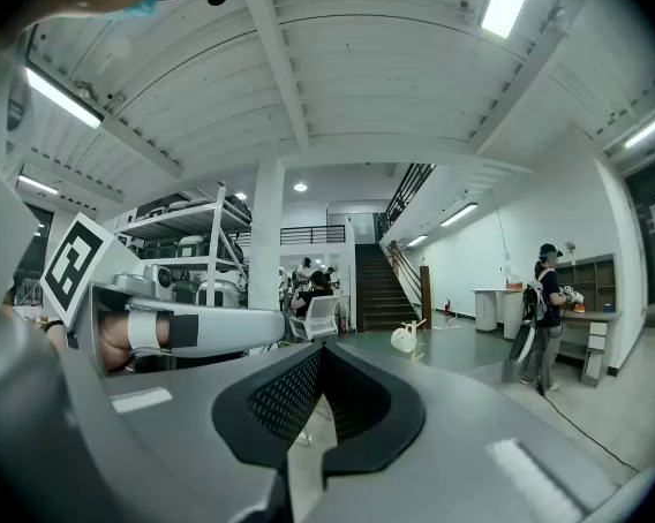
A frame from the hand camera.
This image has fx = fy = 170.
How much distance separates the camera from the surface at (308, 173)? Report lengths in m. 5.212 m
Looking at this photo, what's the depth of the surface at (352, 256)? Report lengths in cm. 357.0 cm
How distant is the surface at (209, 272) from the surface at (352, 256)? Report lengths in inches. 111.8 in
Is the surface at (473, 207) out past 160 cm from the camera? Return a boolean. true
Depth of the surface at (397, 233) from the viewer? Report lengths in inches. 187.1 in
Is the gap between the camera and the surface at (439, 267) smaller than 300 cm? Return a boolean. false
